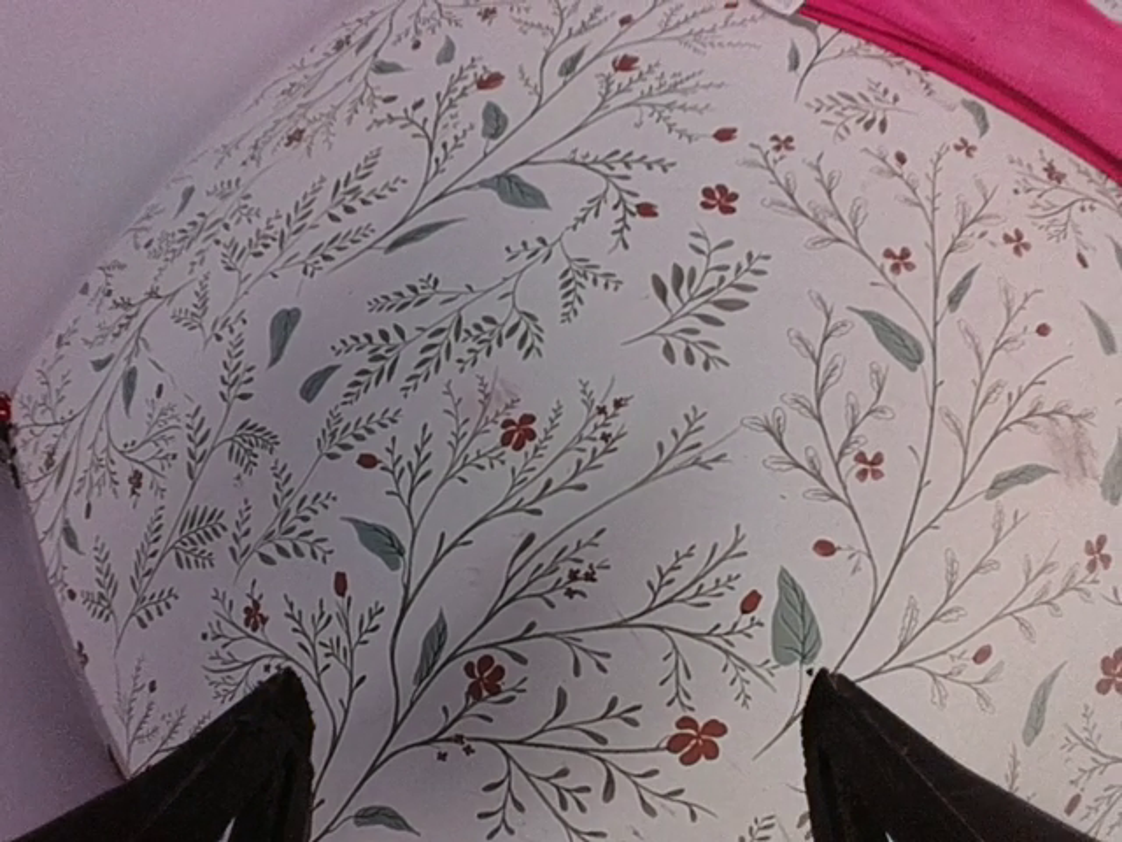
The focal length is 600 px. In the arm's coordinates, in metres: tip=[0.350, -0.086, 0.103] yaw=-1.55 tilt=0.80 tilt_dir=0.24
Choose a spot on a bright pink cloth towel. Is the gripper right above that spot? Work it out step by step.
Bright pink cloth towel: pixel (972, 48)
Where the gripper would land: (625, 665)
Error right in the image ≈ 0.200 m
Error up in the image ≈ 0.266 m
Image right, in the arm's axes = (cos(yaw), sin(yaw)) = (cos(-1.55), sin(-1.55)) = (0.021, -1.000)
Image up, in the arm's axes = (-sin(yaw), cos(yaw)) = (1.000, 0.021)
Move = error right · image right + error up · image up = 0.200 · (0.021, -1.000) + 0.266 · (1.000, 0.021) = (0.270, -0.194) m
New position = tip + move = (0.350, -0.086) + (0.270, -0.194) = (0.620, -0.280) m
Distance to move = √(0.270² + (-0.194)²) = 0.332 m
Lined up (within 0.02 m)? 0.332 ≥ 0.02, so no
